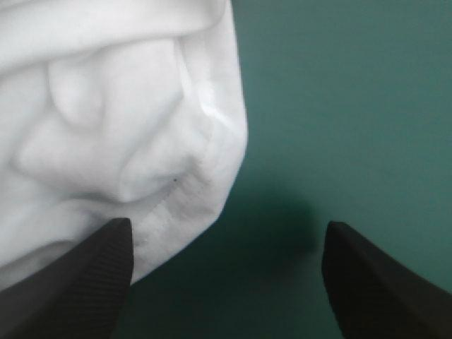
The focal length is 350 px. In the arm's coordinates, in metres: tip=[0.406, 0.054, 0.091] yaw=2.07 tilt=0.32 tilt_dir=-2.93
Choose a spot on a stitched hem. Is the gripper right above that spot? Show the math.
Stitched hem: pixel (190, 183)
Spot straight below the gripper: (226, 237)
Gap right in the picture ≈ -0.014 m
Gap up in the picture ≈ 0.022 m
Picture right, in the arm's axes = (cos(yaw), sin(yaw)) = (cos(2.07), sin(2.07)) = (-0.479, 0.878)
Picture up, in the arm's axes = (-sin(yaw), cos(yaw)) = (-0.878, -0.479)
Move = gap right * picture right + gap up * picture up = -0.014 * (-0.479, 0.878) + 0.022 * (-0.878, -0.479) = (-0.013, -0.023) m
Goal = tip + move = (0.406, 0.054) + (-0.013, -0.023) = (0.393, 0.031) m
Length of the move = sqrt((-0.013)^2 + (-0.023)^2) = 0.026 m
Lined up (within 0.02 m)? 0.026 >= 0.02, so no
